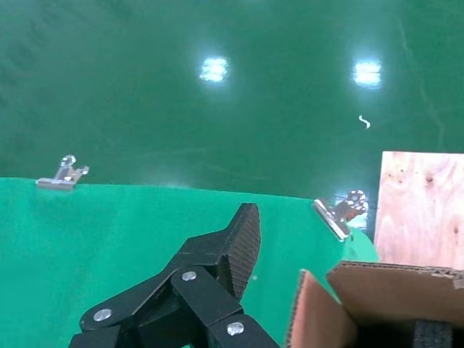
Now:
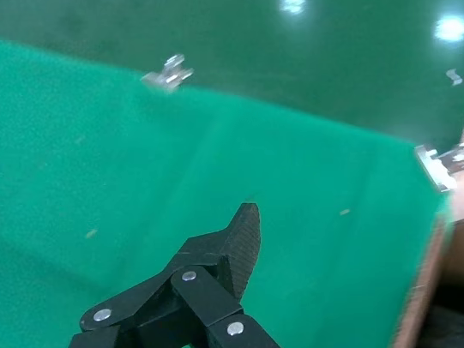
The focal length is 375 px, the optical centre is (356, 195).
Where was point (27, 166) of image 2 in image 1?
out of view
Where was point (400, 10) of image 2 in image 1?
[306, 70]
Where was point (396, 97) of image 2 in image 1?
[315, 150]
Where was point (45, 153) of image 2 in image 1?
out of view
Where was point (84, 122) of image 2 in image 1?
out of view
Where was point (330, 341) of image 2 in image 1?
out of view
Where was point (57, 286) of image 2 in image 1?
out of view
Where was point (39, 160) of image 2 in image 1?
out of view
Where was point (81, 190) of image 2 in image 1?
out of view
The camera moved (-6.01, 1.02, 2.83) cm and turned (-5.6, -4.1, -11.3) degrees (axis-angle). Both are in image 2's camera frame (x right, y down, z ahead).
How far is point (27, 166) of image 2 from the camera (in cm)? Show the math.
Match in image 1: out of view, so can't triangulate
Depth by eye: about 64.1 cm
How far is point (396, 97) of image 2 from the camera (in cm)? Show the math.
Match in image 1: (315, 150)
Lens distortion: small
Corrected for the turn = (315, 150) rotated by (5.6, 4.1, 11.3) degrees = (355, 108)
Parallax in x = 355 - 396 = -41 px
Pixels from centre = 355 - 356 = -1 px
Depth = (focal length * move right - pixels from centre * move ahead) / parallax = (375 * (-6.01) - (-1) * 2.83) / (-41) = (-2253.75 - (-2.83)) / (-41) = -2250.92 / (-41) = 54.9 cm
